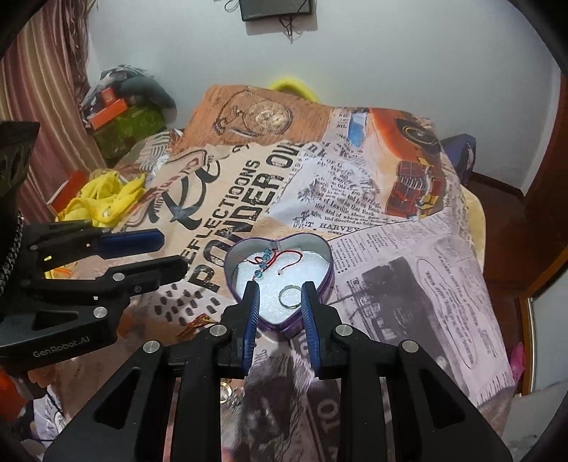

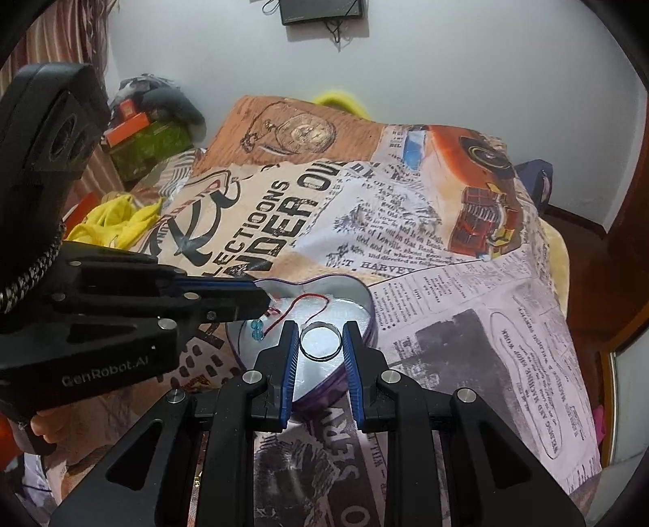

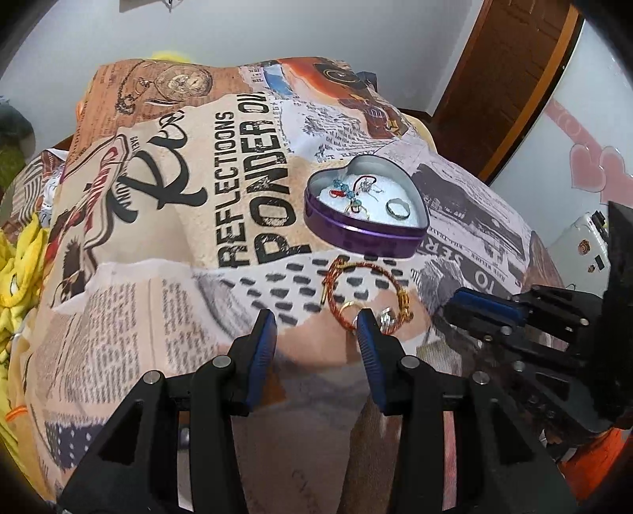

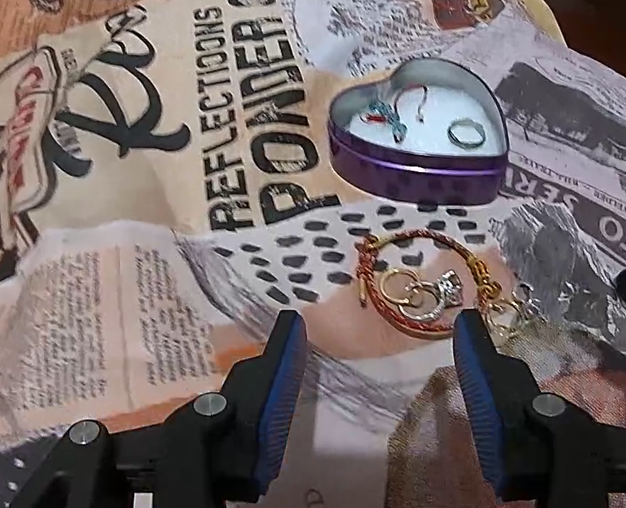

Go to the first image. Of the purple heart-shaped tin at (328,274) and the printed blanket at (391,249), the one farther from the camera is the printed blanket.
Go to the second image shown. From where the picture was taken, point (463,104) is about 0.894 meters away.
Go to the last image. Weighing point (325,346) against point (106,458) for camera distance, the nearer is point (106,458).
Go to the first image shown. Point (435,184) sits 0.320 meters from the camera.
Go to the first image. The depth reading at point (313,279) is 0.189 meters.
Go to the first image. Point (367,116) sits 0.563 meters from the camera.
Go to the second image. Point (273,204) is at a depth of 0.285 meters.
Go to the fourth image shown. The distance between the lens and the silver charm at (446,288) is 0.199 meters.
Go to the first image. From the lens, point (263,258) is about 0.215 meters away.
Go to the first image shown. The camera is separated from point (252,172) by 0.326 meters.
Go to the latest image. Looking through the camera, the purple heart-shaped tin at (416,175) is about 0.215 meters away.
